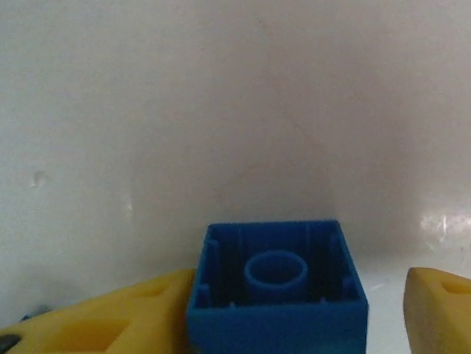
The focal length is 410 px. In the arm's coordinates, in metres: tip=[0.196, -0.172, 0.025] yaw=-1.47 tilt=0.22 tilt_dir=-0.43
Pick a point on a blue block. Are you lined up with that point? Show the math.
Blue block: pixel (277, 326)
Where the gripper would land: (303, 289)
Gap right in the image ~ -0.007 m
Gap up in the image ~ 0.010 m (as if seen from straight overhead; perspective puts the point's pixel below the landing spot)
Image right, in the arm's axes = (cos(yaw), sin(yaw)) = (cos(-1.47), sin(-1.47)) = (0.101, -0.995)
Image up, in the arm's axes = (-sin(yaw), cos(yaw)) = (0.995, 0.101)
Move = gap right * image right + gap up * image up = -0.007 * (0.101, -0.995) + 0.010 * (0.995, 0.101) = (0.009, 0.008) m
New position = tip + move = (0.196, -0.172) + (0.009, 0.008) = (0.205, -0.164) m
Length of the move = sqrt(0.009**2 + 0.008**2) = 0.012 m
Lined up (within 0.02 m)? 0.012 < 0.02, so yes
